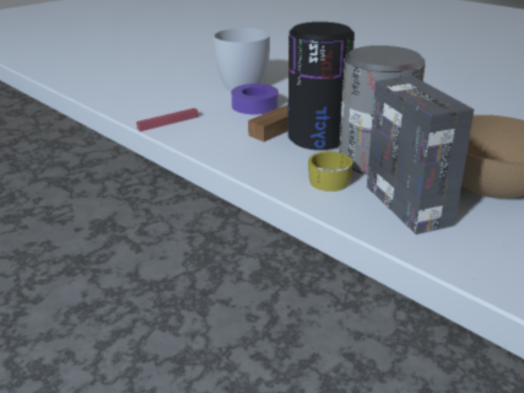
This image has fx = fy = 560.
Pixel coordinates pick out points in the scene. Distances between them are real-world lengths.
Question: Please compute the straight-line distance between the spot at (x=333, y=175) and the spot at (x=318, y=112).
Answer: 3.5 in

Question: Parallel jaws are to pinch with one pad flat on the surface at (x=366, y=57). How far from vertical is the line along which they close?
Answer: 1°

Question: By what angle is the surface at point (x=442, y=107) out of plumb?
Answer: 88°

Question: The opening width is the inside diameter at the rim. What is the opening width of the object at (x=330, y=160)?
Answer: 1.4 in

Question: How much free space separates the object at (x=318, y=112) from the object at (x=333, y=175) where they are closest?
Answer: 1.7 in

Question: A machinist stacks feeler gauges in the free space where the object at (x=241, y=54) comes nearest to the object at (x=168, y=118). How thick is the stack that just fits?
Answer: 3.3 in

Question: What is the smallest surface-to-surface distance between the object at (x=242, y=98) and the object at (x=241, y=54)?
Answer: 0.5 in

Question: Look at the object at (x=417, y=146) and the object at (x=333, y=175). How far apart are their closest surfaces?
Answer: 0.6 in

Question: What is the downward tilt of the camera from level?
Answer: 31°

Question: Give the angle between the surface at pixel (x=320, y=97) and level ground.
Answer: 90°

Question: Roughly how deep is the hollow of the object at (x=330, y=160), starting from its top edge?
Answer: 0.7 in

